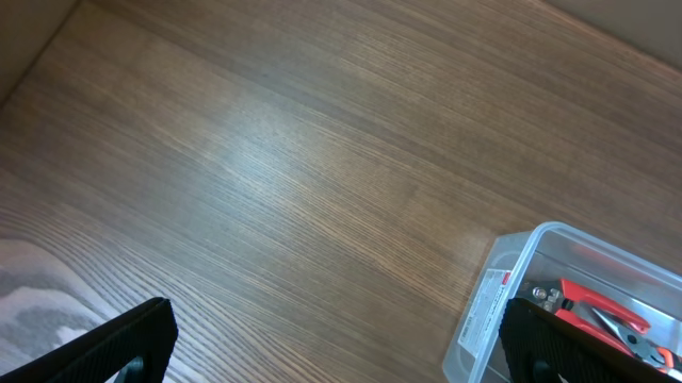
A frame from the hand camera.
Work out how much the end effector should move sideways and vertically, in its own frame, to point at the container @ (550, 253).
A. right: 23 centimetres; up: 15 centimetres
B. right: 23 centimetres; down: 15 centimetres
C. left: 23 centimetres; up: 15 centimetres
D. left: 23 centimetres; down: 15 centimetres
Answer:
B
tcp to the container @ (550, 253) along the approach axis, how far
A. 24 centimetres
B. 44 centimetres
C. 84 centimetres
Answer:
A
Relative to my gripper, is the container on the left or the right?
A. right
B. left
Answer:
A
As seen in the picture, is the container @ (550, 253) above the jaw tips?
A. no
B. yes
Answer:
B
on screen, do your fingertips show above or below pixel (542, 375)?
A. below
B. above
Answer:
B
